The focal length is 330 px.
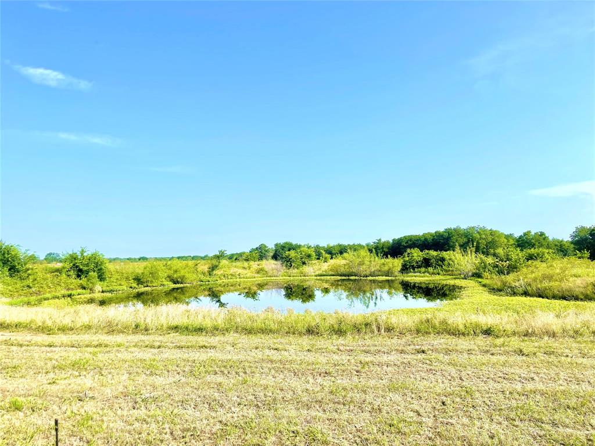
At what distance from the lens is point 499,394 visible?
555 centimetres

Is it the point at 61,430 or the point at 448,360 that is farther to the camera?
the point at 448,360

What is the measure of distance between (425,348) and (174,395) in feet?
18.9

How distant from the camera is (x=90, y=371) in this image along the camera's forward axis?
684cm

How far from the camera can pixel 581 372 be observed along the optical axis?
252 inches

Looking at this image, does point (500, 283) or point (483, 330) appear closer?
point (483, 330)

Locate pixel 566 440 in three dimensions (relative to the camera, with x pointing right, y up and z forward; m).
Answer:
(3.56, -2.88, 4.30)

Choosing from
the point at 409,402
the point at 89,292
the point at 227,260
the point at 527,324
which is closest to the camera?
the point at 409,402

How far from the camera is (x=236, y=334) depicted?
984 centimetres

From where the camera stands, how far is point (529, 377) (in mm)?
6180

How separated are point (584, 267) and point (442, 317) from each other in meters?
18.6

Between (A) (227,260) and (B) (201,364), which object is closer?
(B) (201,364)

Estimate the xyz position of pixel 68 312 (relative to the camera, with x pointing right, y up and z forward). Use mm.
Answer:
(-8629, -3379, 12242)

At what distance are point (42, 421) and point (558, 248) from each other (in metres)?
73.3

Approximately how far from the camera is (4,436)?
4461 mm

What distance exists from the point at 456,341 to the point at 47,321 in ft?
42.9

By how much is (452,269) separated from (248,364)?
37754mm

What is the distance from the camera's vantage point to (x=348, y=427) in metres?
4.65

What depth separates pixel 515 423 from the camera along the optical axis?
4.68 metres

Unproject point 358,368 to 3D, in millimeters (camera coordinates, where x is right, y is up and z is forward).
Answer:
(1265, -3033, 6777)

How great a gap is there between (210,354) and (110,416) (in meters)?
2.99

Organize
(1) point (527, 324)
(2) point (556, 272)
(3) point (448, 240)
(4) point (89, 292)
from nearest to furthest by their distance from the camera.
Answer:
(1) point (527, 324), (2) point (556, 272), (4) point (89, 292), (3) point (448, 240)

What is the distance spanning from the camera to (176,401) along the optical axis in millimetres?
5441
